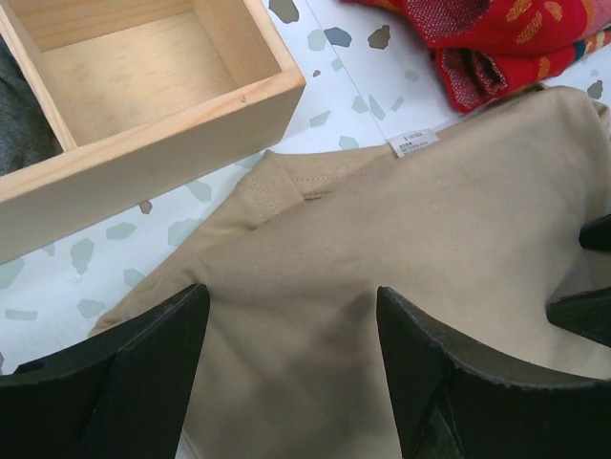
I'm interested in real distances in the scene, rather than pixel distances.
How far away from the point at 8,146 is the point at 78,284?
57mm

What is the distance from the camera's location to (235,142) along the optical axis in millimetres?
153

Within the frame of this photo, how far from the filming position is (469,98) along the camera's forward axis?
0.20 meters

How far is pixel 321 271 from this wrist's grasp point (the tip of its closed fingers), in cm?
1.5

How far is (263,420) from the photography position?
0.14 m

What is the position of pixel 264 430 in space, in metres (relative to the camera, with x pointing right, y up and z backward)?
(-0.018, -0.076, -0.142)

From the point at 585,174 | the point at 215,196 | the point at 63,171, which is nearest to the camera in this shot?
the point at 63,171

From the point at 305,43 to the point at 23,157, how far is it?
0.463 ft

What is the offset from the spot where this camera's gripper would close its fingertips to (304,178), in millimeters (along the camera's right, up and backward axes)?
(5, 50, -26)

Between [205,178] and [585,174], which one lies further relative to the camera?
[585,174]

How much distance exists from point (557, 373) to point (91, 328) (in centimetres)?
15.6

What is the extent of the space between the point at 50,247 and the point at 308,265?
105mm

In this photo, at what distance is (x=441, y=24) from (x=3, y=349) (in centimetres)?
23.3

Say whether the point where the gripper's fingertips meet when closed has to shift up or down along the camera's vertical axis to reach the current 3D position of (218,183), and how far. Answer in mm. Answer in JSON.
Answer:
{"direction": "up", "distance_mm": 47}

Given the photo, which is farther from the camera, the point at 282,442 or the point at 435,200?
the point at 435,200

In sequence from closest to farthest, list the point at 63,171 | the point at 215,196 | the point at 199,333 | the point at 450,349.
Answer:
the point at 450,349 → the point at 63,171 → the point at 199,333 → the point at 215,196

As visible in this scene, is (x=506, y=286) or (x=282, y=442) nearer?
(x=282, y=442)

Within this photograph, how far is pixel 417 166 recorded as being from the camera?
17.4cm

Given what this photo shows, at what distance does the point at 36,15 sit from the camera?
142mm

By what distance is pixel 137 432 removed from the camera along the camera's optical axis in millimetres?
87

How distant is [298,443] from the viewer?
0.468 feet

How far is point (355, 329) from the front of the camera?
15.3cm

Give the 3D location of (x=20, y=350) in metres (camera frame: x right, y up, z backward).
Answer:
(-0.111, -0.045, -0.140)

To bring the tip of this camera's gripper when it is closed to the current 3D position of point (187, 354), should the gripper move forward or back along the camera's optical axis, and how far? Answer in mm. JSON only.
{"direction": "back", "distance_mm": 26}

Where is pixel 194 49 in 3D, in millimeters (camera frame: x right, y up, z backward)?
(-57, 88, -178)

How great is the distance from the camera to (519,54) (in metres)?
0.18

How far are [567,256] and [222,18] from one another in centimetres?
20.5
